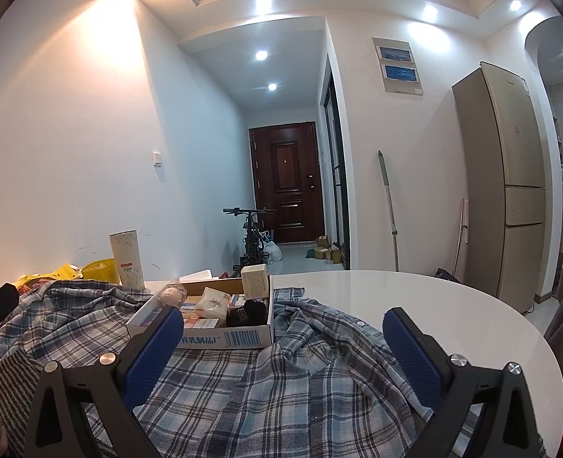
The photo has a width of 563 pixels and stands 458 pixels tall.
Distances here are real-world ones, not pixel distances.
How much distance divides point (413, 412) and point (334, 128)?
2785mm

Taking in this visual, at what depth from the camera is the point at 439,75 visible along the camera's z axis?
4.182 feet

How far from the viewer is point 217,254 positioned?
7.718 feet

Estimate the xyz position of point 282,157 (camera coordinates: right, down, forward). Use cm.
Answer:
(1.4, -128.6, 417.0)

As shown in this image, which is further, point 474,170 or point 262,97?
point 262,97

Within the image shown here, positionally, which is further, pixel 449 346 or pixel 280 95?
pixel 280 95

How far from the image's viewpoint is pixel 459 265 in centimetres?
145.9

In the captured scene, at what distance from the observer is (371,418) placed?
0.160m

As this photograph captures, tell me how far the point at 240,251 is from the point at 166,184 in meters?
1.847

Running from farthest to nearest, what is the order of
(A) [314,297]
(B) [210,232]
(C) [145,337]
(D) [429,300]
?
(B) [210,232], (A) [314,297], (D) [429,300], (C) [145,337]

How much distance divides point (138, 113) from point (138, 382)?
154.1cm

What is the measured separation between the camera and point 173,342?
0.091 metres

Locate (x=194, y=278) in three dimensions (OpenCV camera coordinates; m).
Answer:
(-0.585, 0.329, 1.499)

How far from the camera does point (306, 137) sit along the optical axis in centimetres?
407.2

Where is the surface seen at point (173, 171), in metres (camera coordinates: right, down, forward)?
(-0.792, -0.428, 1.592)

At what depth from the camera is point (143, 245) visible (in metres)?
1.208

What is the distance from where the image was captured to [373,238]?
1.527 meters

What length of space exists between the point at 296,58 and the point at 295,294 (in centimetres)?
258.8

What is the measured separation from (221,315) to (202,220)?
1.824 meters

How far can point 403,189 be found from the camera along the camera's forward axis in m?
1.460

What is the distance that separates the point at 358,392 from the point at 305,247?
383.0 cm

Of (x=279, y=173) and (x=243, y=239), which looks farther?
(x=279, y=173)

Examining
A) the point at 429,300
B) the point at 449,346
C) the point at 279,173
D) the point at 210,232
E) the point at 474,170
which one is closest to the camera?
the point at 449,346
